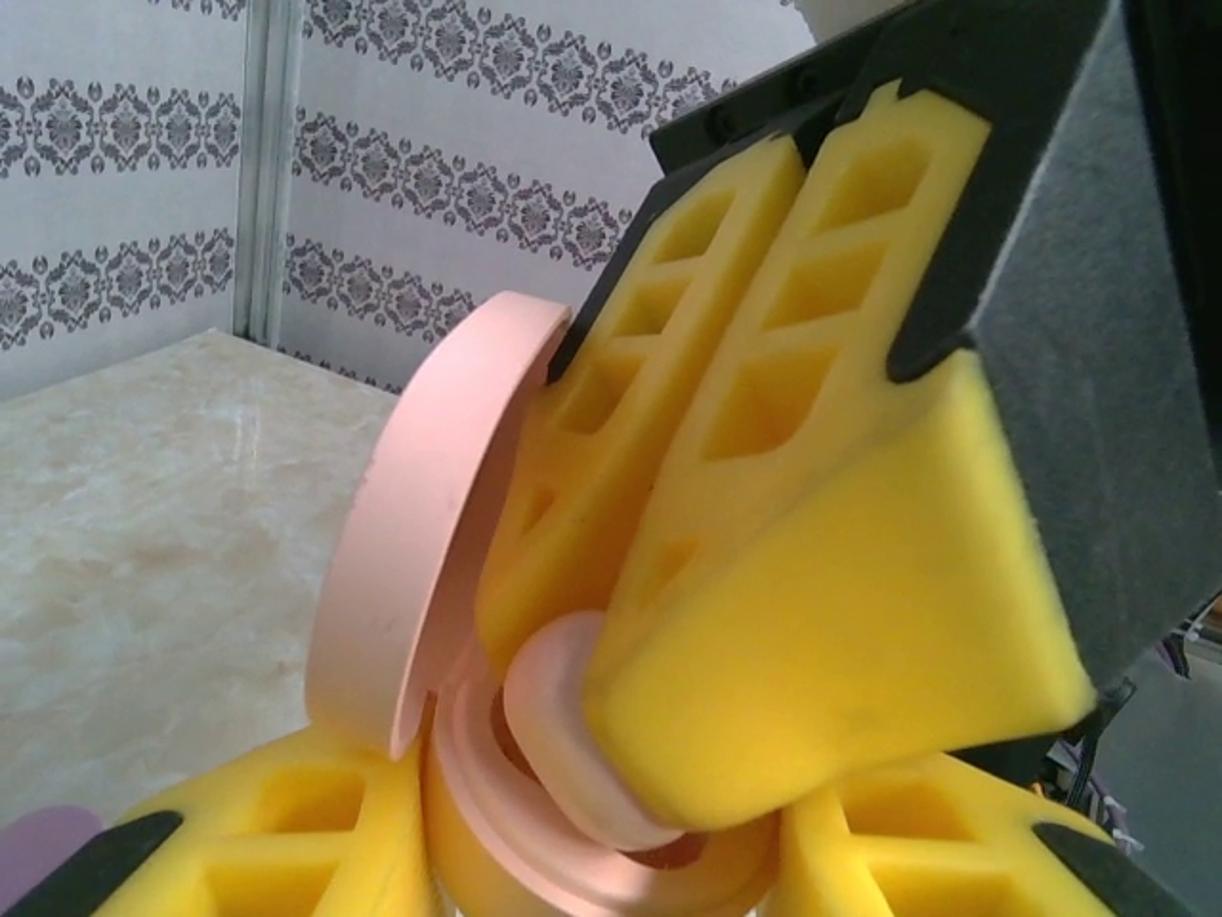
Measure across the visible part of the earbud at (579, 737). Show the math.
Actual size: about 2.1 cm
Endpoints: (540, 631), (622, 851)
Size in pixels = sqrt((622 - 540)^2 + (851 - 631)^2) = 235 px
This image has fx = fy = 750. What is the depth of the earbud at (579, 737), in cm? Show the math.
Depth = focal length * actual size / size in pixels = 750 * 2.1 / 235 = 6.7 cm
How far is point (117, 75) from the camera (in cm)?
61.0
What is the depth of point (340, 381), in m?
0.785
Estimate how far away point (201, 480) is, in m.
0.572
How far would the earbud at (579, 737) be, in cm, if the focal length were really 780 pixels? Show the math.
Depth = focal length * actual size / size in pixels = 780 * 2.1 / 235 = 7.0 cm
